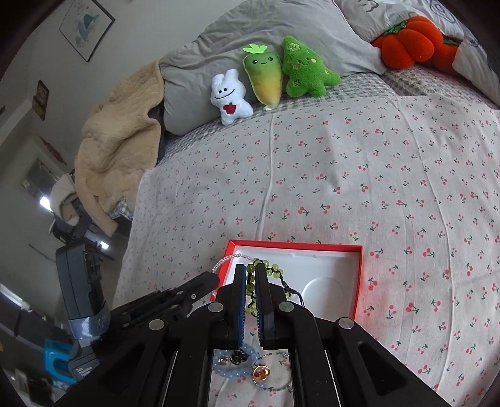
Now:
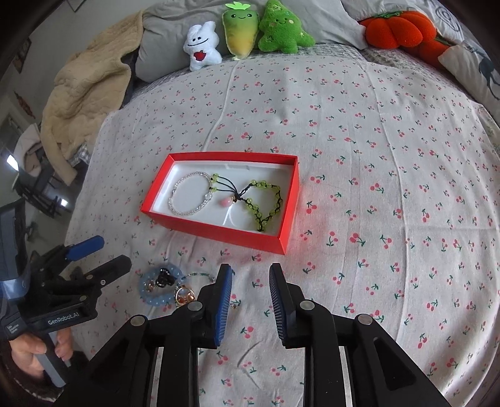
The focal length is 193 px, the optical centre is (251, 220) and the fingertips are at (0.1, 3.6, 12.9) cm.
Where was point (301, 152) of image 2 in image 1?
[359, 226]
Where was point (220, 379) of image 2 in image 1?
out of view
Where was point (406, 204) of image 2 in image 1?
[453, 263]
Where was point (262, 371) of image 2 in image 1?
out of view
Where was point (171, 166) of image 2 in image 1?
[233, 251]
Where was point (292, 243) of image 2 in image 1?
[357, 319]
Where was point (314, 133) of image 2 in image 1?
[368, 202]
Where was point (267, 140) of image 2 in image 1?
[325, 215]
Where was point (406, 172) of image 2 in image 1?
[453, 228]
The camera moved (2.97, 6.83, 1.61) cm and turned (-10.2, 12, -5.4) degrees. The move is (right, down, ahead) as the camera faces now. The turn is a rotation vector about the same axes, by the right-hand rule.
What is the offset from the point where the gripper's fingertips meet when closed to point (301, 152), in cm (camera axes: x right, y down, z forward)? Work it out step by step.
Match in image 1: (359, 226)
Lens distortion: too large to triangulate
Depth by eye ≈ 24.4 cm
Right of the camera ≈ 6.9 cm
Down from the camera ≈ -9.2 cm
From the fingertips = (right, down, depth) − fingertips = (6.9, -9.2, 24.4) − (0.1, 3.6, 12.9) = (6.8, -12.8, 11.5) cm
Is that point where the fingertips would close? no
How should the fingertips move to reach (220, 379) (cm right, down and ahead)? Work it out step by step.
Match in image 1: out of view, so can't triangulate
Depth by eye ≈ 15.2 cm
Right of the camera ≈ -3.2 cm
Down from the camera ≈ 17.1 cm
From the fingertips = (right, down, depth) − fingertips = (-3.2, 17.1, 15.2) − (0.1, 3.6, 12.9) = (-3.3, 13.5, 2.3) cm
Is that point where the fingertips would close? no
